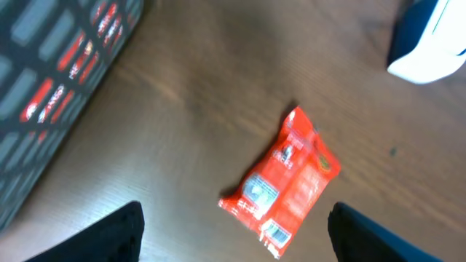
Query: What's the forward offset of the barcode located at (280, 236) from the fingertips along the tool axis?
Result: Approx. 14.0 centimetres
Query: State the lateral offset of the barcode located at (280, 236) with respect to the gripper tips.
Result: 5.9 centimetres to the right
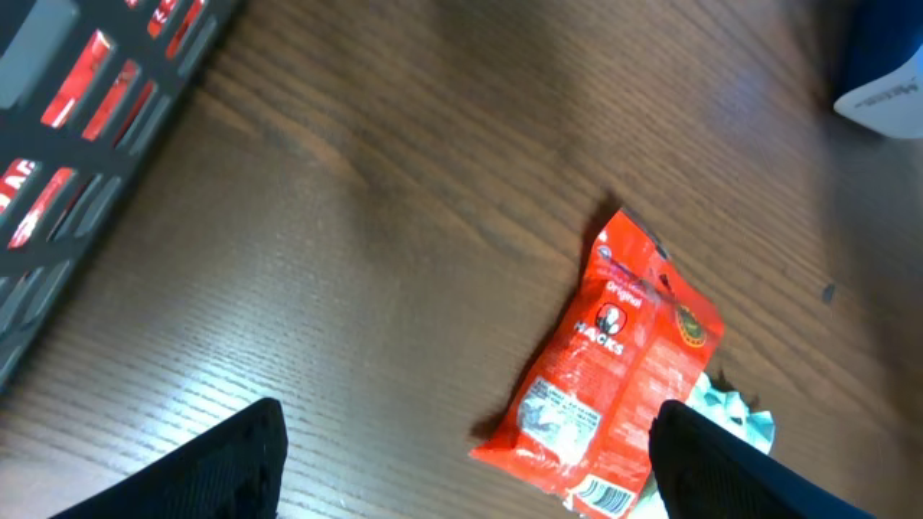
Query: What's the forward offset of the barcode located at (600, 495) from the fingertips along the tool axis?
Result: Approx. 11.1 centimetres
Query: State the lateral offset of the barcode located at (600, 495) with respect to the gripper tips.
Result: 7.9 centimetres to the right
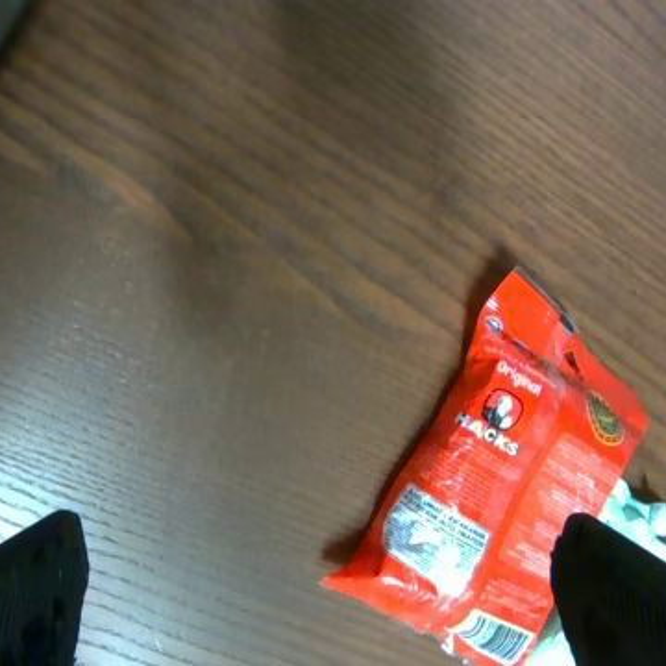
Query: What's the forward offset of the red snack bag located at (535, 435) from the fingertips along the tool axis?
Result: Approx. 14.7 centimetres
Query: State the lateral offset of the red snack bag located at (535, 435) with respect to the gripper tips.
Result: 9.7 centimetres to the right
